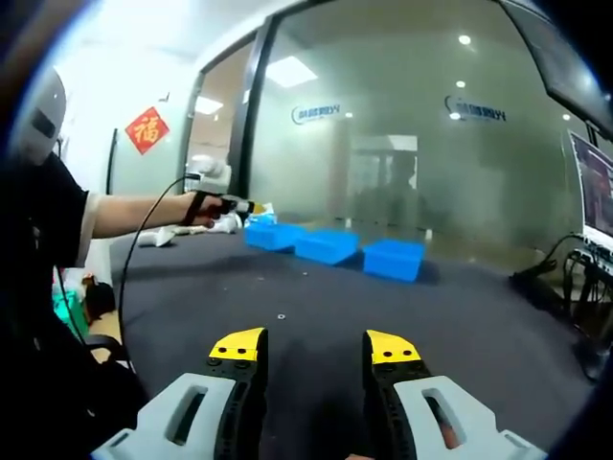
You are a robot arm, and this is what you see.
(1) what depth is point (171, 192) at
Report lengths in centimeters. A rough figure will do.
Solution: approximately 144 centimeters
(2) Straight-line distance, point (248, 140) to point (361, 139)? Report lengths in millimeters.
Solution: approximately 626 millimeters
